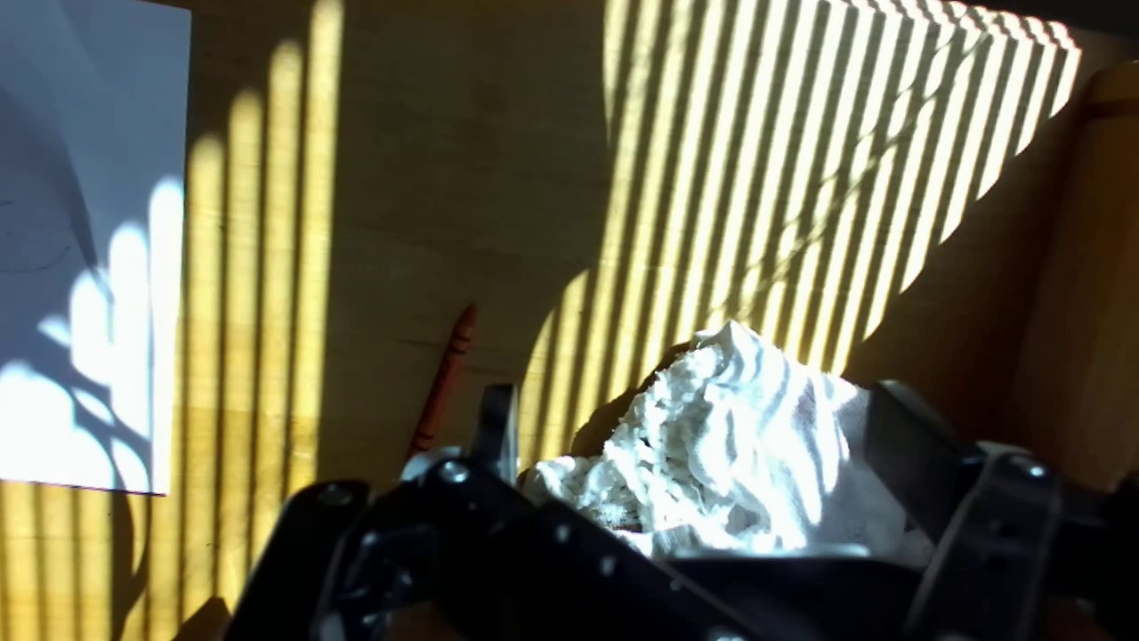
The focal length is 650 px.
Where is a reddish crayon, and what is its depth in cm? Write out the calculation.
Pixel: (442, 382)
Endpoints: (418, 452), (472, 304)
Apparent span = √((472 − 418)² + (452 − 304)²) = 158 px
True span ≈ 7.8 cm
Depth = focal length × true span ÷ apparent span = 650 × 7.8 ÷ 158 = 32.1 cm
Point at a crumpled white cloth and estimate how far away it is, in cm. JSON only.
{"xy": [747, 436], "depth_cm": 30.0}
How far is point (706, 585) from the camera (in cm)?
8.6
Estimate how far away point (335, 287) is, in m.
0.30
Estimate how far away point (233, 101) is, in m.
0.28
